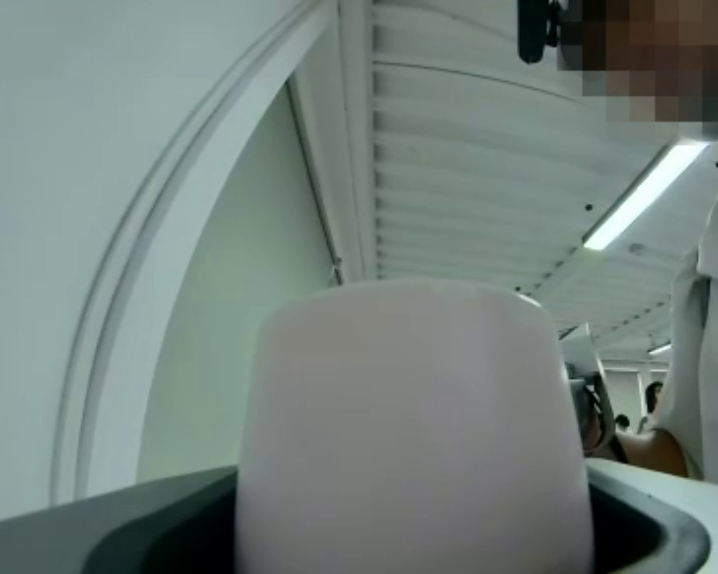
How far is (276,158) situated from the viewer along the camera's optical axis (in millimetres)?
1279

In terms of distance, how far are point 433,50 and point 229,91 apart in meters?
1.248

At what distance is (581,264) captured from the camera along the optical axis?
229.1cm

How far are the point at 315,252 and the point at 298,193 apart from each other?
0.533 m

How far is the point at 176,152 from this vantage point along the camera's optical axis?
0.451 metres

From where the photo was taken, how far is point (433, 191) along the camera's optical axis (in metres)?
2.170

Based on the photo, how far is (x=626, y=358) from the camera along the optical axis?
395.0 centimetres

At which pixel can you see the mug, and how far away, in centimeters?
(414, 494), 6.0 centimeters

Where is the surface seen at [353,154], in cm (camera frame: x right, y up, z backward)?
(-4.8, 80.4, -175.7)

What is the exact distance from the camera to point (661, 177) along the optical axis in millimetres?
1092

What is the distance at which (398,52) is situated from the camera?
134.0cm

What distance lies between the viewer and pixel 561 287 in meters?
2.677

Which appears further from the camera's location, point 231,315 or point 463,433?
point 231,315

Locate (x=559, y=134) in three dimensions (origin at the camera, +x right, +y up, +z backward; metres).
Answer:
(1.171, 0.969, -1.477)

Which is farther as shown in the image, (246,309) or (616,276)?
(616,276)

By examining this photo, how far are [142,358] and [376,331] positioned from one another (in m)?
0.446

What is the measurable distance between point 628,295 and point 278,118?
396.7cm

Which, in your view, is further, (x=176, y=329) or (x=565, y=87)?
(x=565, y=87)
